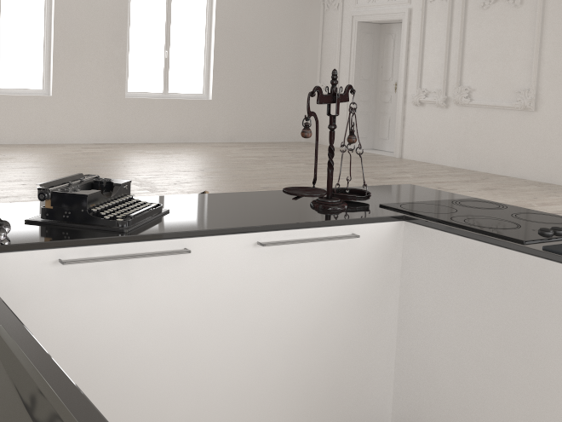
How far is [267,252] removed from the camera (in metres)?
2.32

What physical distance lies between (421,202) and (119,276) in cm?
127

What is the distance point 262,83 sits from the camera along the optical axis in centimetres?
1484

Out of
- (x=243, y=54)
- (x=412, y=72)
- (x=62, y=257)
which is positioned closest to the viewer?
(x=62, y=257)

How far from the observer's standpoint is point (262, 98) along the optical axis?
587 inches

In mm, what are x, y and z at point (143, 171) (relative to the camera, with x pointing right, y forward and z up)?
(-1809, 9813, 512)

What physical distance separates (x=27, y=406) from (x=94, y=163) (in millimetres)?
9694

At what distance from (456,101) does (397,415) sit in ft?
32.8

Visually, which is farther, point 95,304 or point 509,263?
point 509,263

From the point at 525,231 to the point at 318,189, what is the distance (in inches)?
25.9

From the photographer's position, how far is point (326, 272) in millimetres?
2459

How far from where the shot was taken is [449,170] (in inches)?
464

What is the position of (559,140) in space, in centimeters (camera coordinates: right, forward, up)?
(386, 1073, 100)

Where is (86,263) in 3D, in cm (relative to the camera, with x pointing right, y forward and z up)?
(-52, 199, -14)

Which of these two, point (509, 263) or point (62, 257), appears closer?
point (62, 257)

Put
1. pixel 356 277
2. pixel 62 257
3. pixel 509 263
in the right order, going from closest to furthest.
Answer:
pixel 62 257
pixel 509 263
pixel 356 277

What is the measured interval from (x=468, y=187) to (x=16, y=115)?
7309mm

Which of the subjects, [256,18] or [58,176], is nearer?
[58,176]

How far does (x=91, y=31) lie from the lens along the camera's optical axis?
1268 cm

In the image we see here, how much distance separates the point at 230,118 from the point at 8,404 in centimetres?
1371

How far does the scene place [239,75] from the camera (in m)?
14.5

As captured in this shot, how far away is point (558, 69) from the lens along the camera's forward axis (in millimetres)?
10637

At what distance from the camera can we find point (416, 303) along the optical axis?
2590 mm
